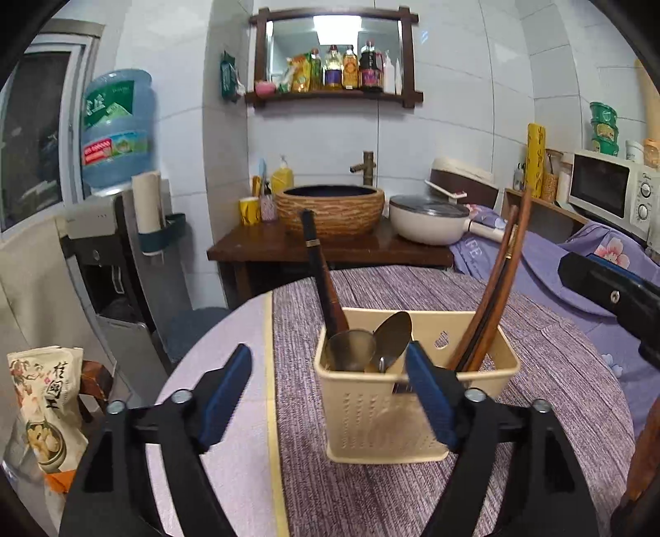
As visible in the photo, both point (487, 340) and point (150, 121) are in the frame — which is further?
point (150, 121)

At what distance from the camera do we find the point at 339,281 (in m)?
0.55

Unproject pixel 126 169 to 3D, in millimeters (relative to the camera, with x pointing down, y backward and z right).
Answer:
(-334, -539, -628)

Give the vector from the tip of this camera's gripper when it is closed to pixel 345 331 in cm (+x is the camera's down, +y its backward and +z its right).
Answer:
(0.2, -4.0, 1.1)

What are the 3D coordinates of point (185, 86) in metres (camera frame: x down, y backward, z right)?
(-0.636, -0.557, -0.482)

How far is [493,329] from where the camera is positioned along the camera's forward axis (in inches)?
6.60

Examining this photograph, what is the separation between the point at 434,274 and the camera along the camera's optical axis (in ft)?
1.94

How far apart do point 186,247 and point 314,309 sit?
65.2 centimetres

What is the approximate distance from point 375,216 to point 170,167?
0.73 metres

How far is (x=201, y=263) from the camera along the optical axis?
0.86 m

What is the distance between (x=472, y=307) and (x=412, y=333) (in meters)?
0.34

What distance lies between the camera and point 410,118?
0.93m

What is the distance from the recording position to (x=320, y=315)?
441mm

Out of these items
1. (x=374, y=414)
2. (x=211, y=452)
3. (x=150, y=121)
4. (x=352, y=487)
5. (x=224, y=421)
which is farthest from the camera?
(x=150, y=121)

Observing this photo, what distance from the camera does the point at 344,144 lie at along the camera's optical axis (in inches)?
39.70

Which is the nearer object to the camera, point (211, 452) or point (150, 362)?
point (211, 452)

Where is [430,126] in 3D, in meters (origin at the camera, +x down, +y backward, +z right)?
(-0.690, -0.938, 0.462)

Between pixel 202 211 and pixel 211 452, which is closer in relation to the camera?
pixel 211 452

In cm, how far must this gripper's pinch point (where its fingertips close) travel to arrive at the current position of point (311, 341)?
26.5

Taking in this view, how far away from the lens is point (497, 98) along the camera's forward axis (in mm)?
809

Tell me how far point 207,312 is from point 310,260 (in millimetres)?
868

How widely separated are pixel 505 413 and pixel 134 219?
823 mm

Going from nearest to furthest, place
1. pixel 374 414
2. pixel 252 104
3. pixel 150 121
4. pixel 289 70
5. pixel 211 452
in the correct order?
pixel 374 414 → pixel 211 452 → pixel 150 121 → pixel 289 70 → pixel 252 104

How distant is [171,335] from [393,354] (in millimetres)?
842

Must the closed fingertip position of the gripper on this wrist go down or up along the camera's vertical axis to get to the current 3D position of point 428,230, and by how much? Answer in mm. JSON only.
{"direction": "up", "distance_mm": 179}

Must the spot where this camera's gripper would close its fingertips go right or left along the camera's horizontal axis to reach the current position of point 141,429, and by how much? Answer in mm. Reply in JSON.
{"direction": "left", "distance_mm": 61}

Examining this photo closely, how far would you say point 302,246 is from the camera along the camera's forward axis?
0.77 metres
